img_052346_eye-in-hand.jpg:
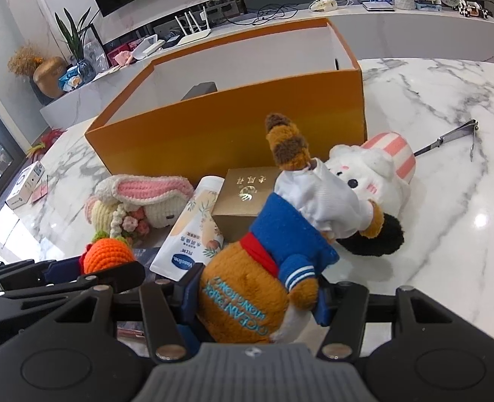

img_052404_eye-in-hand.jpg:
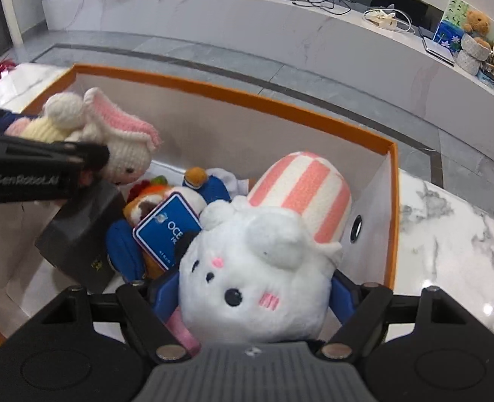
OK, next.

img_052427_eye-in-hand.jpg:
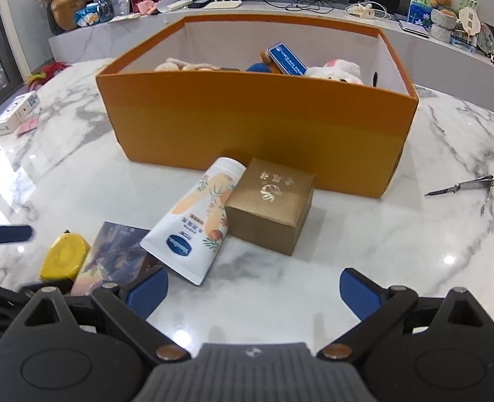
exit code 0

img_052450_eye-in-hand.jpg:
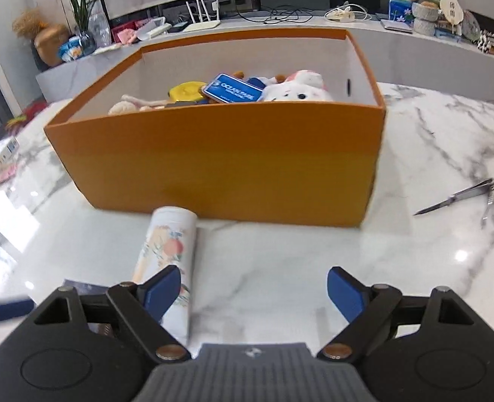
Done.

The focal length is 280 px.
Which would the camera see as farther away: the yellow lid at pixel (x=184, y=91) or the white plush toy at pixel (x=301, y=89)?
The yellow lid, it's more distant.
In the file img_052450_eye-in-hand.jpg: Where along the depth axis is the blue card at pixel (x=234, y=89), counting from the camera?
About 9.9 inches from the camera.
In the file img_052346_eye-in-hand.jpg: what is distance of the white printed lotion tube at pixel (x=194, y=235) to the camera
The white printed lotion tube at pixel (x=194, y=235) sits about 9.0 inches away.
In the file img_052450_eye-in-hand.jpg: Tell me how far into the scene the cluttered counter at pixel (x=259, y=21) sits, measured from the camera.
Maybe 46.4 inches.
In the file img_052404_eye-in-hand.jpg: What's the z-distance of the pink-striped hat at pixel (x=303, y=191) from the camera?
That's 4.1 inches.
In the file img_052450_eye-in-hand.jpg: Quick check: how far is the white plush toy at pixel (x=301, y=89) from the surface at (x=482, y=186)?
Close to 8.0 inches.
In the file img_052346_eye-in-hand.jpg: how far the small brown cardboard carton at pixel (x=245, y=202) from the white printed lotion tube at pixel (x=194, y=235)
Around 2.1 inches, point to point.
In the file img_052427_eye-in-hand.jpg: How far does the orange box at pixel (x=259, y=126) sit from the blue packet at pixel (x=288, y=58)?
Somewhere around 4.6 inches.
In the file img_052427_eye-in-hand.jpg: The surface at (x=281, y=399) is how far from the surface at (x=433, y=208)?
Close to 10.1 inches.
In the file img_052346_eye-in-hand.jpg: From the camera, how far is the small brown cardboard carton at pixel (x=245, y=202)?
Somewhere near 8.3 inches.
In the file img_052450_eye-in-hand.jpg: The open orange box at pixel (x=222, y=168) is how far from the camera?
It's about 7.6 inches away.
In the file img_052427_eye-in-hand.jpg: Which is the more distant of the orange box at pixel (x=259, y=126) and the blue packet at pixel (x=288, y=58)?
The blue packet, it's more distant.
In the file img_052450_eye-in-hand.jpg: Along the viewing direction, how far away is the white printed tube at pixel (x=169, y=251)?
The white printed tube at pixel (x=169, y=251) sits about 7.6 inches away.
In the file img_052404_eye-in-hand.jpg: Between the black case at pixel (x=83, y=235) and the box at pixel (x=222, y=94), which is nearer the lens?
That's the black case.
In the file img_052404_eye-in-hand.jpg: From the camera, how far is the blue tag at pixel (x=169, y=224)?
It's about 5.8 inches away.
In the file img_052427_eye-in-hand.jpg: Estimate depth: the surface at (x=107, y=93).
Roughly 8.8 inches from the viewpoint.
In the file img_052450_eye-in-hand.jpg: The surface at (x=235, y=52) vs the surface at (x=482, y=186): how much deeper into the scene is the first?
Around 4.0 inches deeper.
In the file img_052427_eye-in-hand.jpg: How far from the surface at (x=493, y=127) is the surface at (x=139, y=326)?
Just about 20.8 inches.
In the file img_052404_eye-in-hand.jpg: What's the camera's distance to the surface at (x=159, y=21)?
46.1 inches, roughly.
